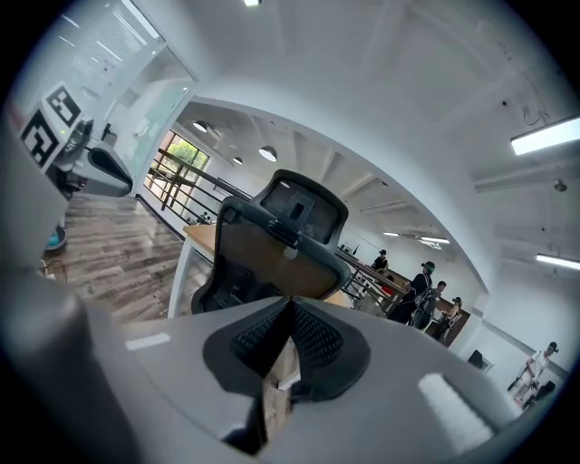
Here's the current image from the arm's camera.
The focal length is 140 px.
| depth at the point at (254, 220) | 43 centimeters. |
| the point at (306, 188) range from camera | 42 centimeters. |
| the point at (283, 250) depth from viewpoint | 45 centimeters. |
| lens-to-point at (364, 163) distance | 153 centimeters. |
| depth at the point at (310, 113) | 144 centimeters. |
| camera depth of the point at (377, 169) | 147 centimeters. |
